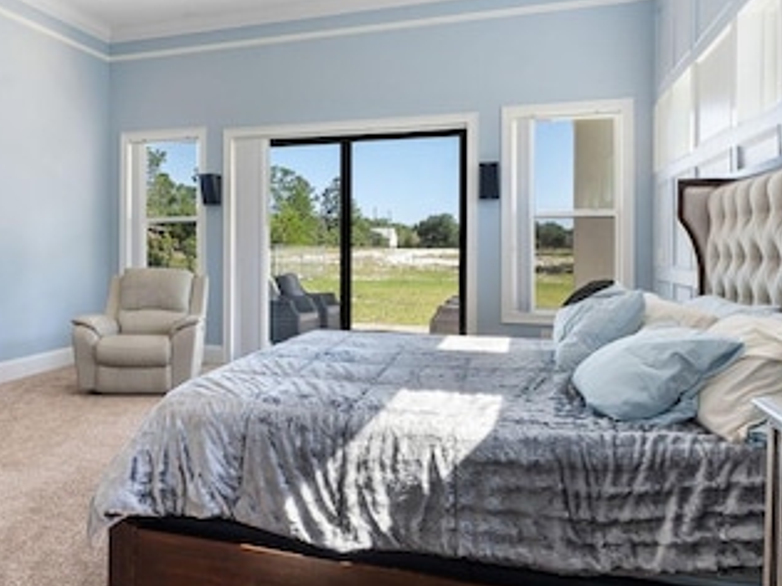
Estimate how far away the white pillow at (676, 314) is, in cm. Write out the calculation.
Opposite edges: (644, 310), (718, 316)
True span ~ 28.0 cm
Span in the image = sqrt((718 - 644)**2 + (316 - 310)**2) = 74 px
Focal length ~ 660 px
Depth = focal length * true span / span in the image = 660 * 28.0 / 74 = 249.7 cm
